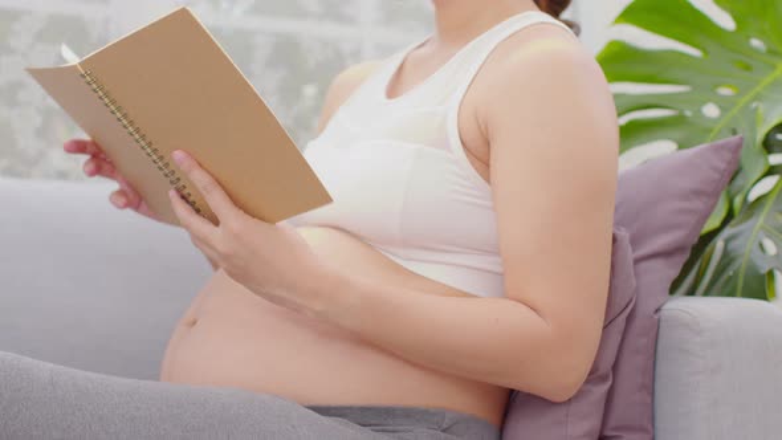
### check: width of the book near x=183, y=115 < 0.3 m? (yes/no)
Yes

### Give the 3D distance separating the book near x=183, y=115 and the white tank top near x=416, y=170. Give it in m.
Approx. 0.26 m

